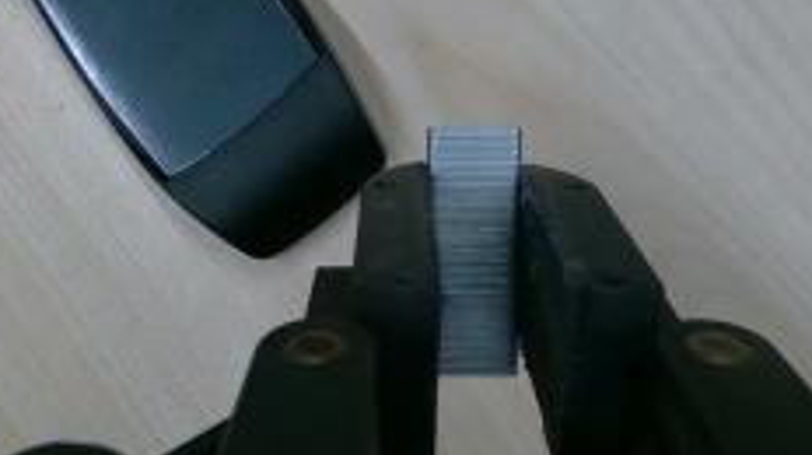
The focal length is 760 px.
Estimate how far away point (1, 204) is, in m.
0.186
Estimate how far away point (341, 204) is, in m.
0.175
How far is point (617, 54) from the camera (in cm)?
17.7
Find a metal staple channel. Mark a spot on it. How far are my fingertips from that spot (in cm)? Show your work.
Where the fingertips would meet: at (468, 225), depth: about 11.2 cm
Metal staple channel: at (474, 152), depth: about 10.4 cm
Ahead = object depth - fingertip depth = 10.4 - 11.2 = -0.8 cm
Right of the fingertips: about 0.0 cm
Down from the fingertips: about -1.1 cm
Distance = sqrt(ahead^2 + right^2 + down^2) = sqrt((-0.8)^2 + 0.0^2 + (-1.1)^2) = 1.4 cm
